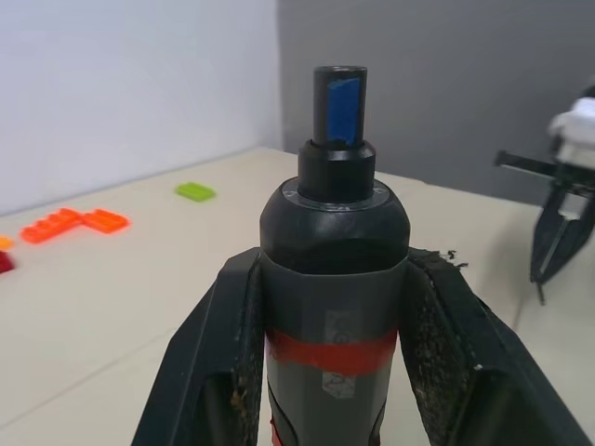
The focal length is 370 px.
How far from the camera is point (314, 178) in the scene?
0.07 metres

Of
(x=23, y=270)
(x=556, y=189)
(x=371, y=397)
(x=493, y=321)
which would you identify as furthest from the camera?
(x=23, y=270)

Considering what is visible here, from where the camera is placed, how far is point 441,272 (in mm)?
77

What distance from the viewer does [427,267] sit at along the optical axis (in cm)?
7.9

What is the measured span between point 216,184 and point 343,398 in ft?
1.80

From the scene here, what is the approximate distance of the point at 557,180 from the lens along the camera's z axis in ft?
0.81

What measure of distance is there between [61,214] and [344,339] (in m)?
0.50

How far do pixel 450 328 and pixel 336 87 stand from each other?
48 mm

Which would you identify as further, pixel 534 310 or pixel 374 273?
pixel 534 310

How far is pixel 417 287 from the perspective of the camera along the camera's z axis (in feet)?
0.25

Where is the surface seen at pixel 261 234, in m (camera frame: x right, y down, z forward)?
(-0.008, 0.002, 0.082)

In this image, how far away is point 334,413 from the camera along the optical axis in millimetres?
85

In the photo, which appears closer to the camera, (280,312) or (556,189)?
(280,312)

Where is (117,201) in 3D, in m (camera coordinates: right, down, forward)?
(-0.268, -0.036, 0.542)

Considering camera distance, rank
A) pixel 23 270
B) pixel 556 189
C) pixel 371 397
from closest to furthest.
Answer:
1. pixel 371 397
2. pixel 556 189
3. pixel 23 270

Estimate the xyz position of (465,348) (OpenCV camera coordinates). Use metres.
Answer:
(0.028, 0.020, 0.060)

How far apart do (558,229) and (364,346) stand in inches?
9.41

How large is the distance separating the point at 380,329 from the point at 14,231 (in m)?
0.54

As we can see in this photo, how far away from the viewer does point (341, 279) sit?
0.07 m

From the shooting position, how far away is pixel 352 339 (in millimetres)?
78

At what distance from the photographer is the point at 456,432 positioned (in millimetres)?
63

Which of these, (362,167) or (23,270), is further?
(23,270)

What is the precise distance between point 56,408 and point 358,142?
0.26 meters
